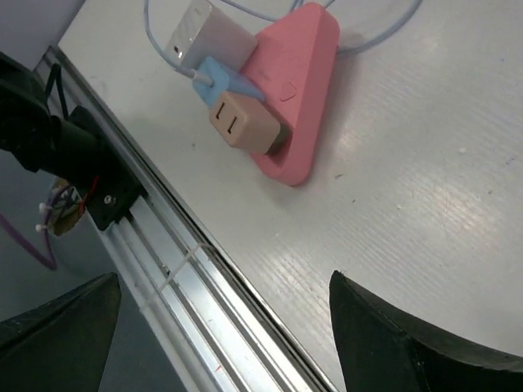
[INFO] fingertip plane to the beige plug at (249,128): 14.1 cm
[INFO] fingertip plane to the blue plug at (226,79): 18.7 cm
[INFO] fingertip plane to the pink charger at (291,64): 21.0 cm
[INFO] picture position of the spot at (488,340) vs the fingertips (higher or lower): lower
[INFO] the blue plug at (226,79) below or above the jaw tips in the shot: above
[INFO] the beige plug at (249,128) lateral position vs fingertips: 1.3 cm to the right
